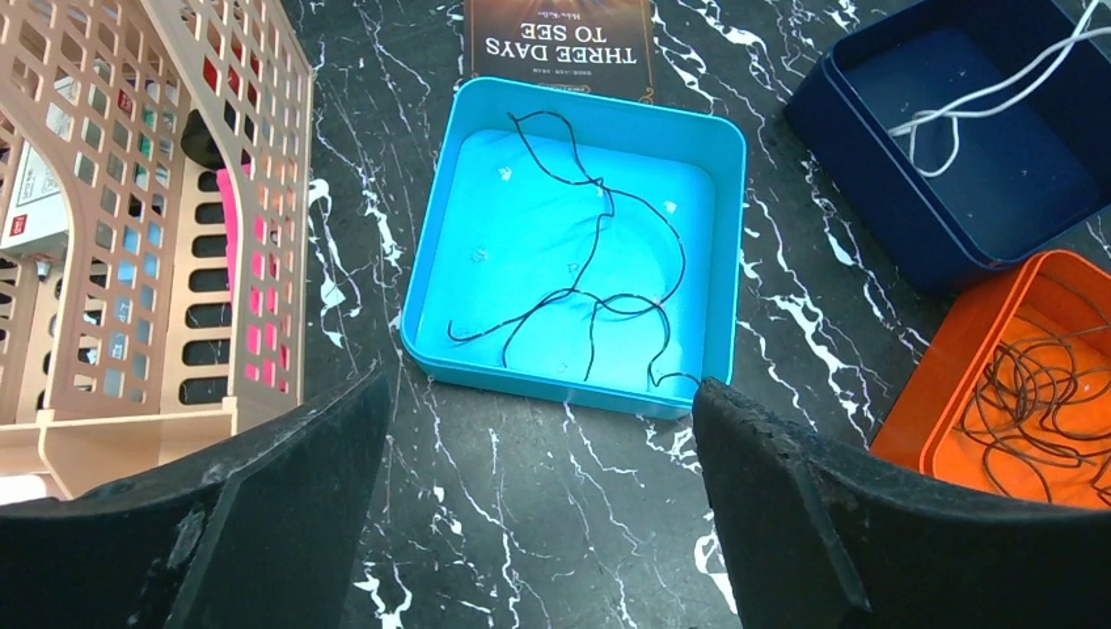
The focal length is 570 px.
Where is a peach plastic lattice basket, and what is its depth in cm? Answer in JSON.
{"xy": [152, 363], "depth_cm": 32.9}
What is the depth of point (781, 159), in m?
0.415
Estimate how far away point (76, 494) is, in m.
0.263
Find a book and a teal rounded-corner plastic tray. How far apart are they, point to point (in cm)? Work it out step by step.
Book: at (573, 45), depth ≈ 42.0 cm
Teal rounded-corner plastic tray: at (507, 236), depth ≈ 38.1 cm
Gap in the image plane ≈ 15.5 cm
Depth gap = 42.0 - 38.1 = 3.9 cm
Straight-line distance = √(gap in the image plane² + depth gap²) = √(15.5² + 3.9²) = 16.0 cm
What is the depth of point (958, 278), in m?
0.361
